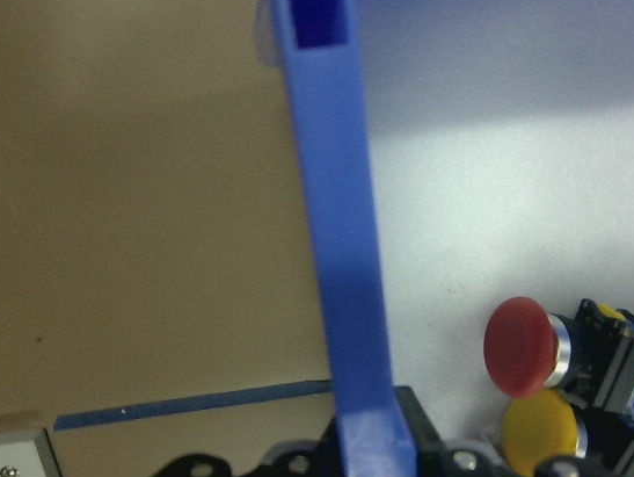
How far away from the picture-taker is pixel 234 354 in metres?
0.318

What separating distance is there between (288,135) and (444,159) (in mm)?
84

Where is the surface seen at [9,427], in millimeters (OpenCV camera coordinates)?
(-182, 112, 329)

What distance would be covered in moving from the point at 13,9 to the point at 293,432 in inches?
10.86

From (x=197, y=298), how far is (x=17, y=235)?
0.101m

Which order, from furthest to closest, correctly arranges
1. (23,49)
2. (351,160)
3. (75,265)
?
(75,265), (23,49), (351,160)

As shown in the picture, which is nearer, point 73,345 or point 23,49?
point 23,49

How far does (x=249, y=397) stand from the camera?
0.327 metres

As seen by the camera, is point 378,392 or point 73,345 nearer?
point 378,392

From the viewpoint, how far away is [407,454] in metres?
0.112

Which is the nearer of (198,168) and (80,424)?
(198,168)

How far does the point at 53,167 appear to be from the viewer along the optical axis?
285 millimetres

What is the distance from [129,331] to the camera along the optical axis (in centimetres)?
31.2

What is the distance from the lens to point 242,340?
1.037 ft

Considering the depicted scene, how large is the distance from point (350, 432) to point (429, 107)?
182 mm

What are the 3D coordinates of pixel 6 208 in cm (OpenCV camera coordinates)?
(-16.5, -1.6, 29.1)

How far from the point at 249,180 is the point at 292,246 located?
0.144 ft

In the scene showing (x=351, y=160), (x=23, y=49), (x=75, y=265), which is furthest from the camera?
(x=75, y=265)

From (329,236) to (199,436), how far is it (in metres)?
0.274

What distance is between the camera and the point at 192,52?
272 millimetres

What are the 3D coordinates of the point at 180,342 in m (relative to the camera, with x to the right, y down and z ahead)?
(-0.079, 0.060, 0.315)

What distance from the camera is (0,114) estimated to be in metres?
0.278

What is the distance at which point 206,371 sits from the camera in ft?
1.052
